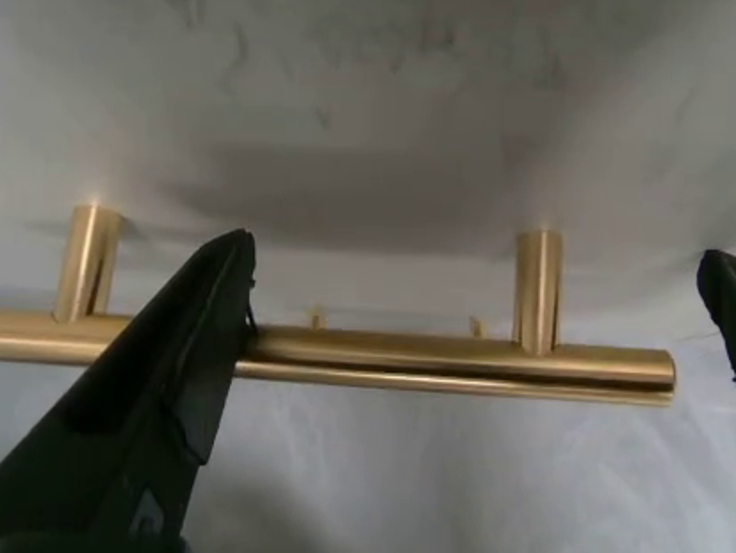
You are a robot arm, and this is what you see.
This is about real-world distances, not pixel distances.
The distance of the spot at (373, 539) from the spot at (558, 502) is about 0.168 meters.
The depth at the spot at (252, 478) is 0.539 meters.
From the viewpoint of this photo, the spot at (346, 446) is 0.533 meters away.
From where the picture was taken, the spot at (558, 502) is about 0.501 meters away.
